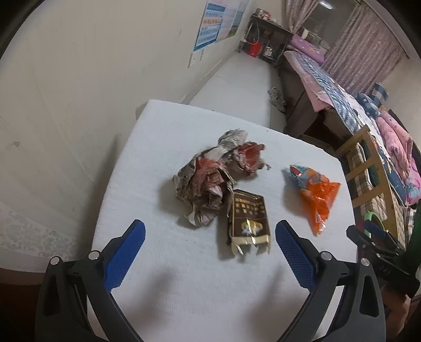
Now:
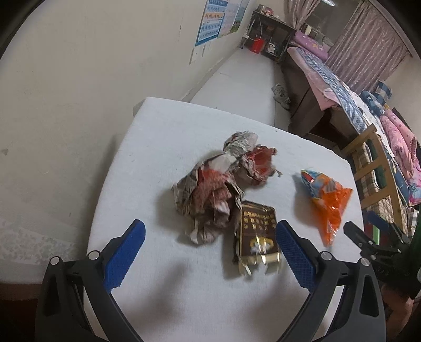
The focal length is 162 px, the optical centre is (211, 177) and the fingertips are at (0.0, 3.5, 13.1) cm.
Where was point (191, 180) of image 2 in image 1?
[190, 168]
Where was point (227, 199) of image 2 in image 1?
[219, 183]
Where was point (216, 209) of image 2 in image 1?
[210, 192]
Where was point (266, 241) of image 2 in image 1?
[256, 225]
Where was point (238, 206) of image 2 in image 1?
[230, 190]
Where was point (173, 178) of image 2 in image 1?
[174, 170]
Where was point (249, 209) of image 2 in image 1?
[240, 196]
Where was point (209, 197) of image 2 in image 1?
[204, 181]
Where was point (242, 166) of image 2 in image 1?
[233, 159]
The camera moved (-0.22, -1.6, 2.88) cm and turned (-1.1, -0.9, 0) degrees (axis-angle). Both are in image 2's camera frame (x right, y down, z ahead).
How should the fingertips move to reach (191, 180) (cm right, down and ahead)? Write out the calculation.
Match in image 1: (190, 168)
Lens distortion: small
With the camera's turn undone = (190, 168) rotated by (1.1, 0.9, 0) degrees = (193, 165)
Disparity in y = 165 − 180 = -15 px
Pixels from centre = 165 − 177 = -12 px
Depth = (focal length × move down − pixels from centre × move ahead) ÷ disparity = (162 × (-1.6) − (-12) × 2.88) ÷ (-15) = (-259.2 − (-34.56)) ÷ (-15) = -224.64 ÷ (-15) = 15.0 cm
Right of the camera = (x − centre x) × depth ÷ focal length = (191 − 211) × 15.0 ÷ 162 = -1.9 cm
Down from the camera = (y − centre y) × depth ÷ focal length = (180 − 177) × 15.0 ÷ 162 = 0.3 cm
From the fingertips = (right, down, depth) − fingertips = (-1.9, 0.3, 15.0) − (0.0, 3.5, 13.1) = (-1.9, -3.2, 1.9) cm
Would closing now pinch that exact spot? no
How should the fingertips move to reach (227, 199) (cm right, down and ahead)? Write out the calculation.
Match in image 1: (219, 183)
Lens distortion: small
With the camera's turn undone = (219, 183) rotated by (1.1, 0.9, 0) degrees = (222, 180)
Disparity in y = 180 − 199 = -19 px
Pixels from centre = 180 − 177 = 3 px
Depth = (focal length × move down − pixels from centre × move ahead) ÷ disparity = (162 × (-1.6) − 3 × 2.88) ÷ (-19) = (-259.2 − 8.64) ÷ (-19) = -267.84 ÷ (-19) = 14.1 cm
Right of the camera = (x − centre x) × depth ÷ focal length = (227 − 211) × 14.1 ÷ 162 = 1.4 cm
Down from the camera = (y − centre y) × depth ÷ focal length = (199 − 177) × 14.1 ÷ 162 = 1.9 cm
From the fingertips = (right, down, depth) − fingertips = (1.4, 1.9, 14.1) − (0.0, 3.5, 13.1) = (1.4, -1.6, 1.0) cm
Would closing now pinch that exact spot? maybe
